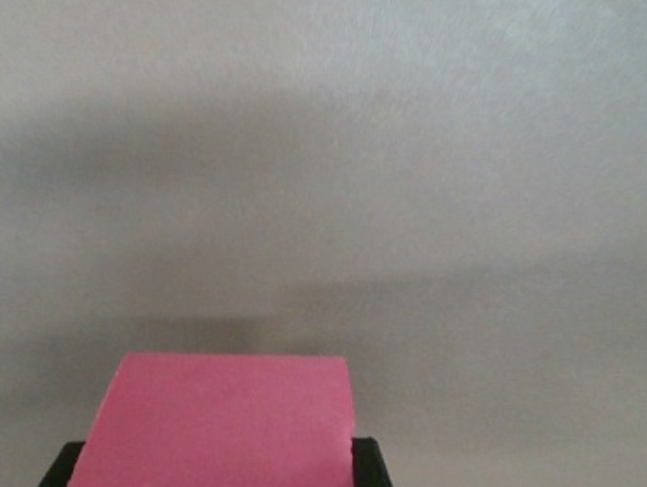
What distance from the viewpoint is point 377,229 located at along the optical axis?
0.769 ft

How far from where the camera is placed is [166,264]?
0.235 m

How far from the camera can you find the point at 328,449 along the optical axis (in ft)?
0.482

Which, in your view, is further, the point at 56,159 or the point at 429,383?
the point at 429,383

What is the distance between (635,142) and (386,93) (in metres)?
0.084

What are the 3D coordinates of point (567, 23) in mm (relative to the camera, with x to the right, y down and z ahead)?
(78, -70, 220)

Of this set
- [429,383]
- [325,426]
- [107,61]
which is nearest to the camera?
[325,426]

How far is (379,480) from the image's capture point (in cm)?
13.8

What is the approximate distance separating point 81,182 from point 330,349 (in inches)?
4.17

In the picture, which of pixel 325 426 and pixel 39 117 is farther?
pixel 39 117

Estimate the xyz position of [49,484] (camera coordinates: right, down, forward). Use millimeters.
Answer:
(-55, 48, 132)

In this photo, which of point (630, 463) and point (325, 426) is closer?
point (325, 426)

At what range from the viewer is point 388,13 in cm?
21.7

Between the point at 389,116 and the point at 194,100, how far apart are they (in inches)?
2.57

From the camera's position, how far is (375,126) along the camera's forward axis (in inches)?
8.89

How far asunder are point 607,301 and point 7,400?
0.220 m

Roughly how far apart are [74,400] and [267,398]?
117 millimetres

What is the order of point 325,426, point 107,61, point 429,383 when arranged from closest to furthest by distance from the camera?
point 325,426
point 107,61
point 429,383

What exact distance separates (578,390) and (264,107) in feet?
0.491

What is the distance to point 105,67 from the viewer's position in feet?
0.717

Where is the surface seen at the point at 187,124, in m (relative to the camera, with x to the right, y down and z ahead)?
(-0.046, -0.040, 0.224)

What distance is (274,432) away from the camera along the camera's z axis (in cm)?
15.0

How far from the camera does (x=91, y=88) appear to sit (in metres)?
0.220
